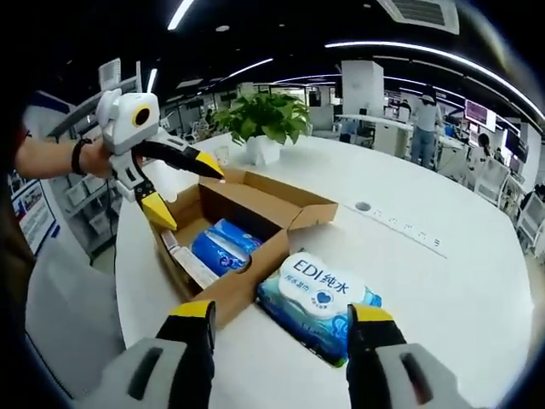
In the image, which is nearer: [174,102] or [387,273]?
[387,273]

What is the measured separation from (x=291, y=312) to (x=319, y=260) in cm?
7.7

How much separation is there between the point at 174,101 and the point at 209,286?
254.33 inches

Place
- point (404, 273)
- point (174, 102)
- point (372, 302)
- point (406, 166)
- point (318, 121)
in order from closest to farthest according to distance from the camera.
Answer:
1. point (372, 302)
2. point (404, 273)
3. point (406, 166)
4. point (318, 121)
5. point (174, 102)

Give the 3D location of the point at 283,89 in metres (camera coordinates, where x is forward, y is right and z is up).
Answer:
(4.990, 0.121, 4.478)

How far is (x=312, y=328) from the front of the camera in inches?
6.67

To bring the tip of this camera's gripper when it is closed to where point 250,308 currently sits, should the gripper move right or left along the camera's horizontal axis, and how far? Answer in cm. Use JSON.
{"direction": "left", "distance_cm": 5.5}

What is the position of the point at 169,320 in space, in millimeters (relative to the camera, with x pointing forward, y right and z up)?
(67, -55, -50)

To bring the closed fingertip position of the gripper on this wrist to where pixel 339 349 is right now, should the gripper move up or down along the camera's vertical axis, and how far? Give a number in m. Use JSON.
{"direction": "down", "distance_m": 0.087}

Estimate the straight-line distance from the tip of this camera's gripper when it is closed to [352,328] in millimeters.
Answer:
58

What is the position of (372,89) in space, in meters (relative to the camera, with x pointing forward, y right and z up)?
(3.509, 2.548, 3.611)

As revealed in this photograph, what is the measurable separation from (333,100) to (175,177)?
567.7cm

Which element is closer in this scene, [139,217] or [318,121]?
[139,217]

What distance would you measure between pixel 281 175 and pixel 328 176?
0.524ft

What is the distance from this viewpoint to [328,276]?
20.2 centimetres

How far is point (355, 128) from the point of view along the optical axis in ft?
11.60

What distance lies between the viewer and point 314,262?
0.23 metres

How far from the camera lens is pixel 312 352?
18.1 centimetres

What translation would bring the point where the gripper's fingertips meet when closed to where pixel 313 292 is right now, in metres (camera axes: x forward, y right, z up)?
(0.059, 0.026, -0.025)

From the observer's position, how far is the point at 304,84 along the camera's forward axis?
4.72 m

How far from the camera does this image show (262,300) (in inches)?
8.80

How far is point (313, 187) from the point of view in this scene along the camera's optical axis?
523 mm

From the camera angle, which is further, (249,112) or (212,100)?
(212,100)

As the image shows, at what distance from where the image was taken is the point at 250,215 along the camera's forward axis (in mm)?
290

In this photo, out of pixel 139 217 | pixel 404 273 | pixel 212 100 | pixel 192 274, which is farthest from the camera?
pixel 212 100

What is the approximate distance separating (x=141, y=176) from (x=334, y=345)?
285 mm

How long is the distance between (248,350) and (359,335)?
0.19 meters
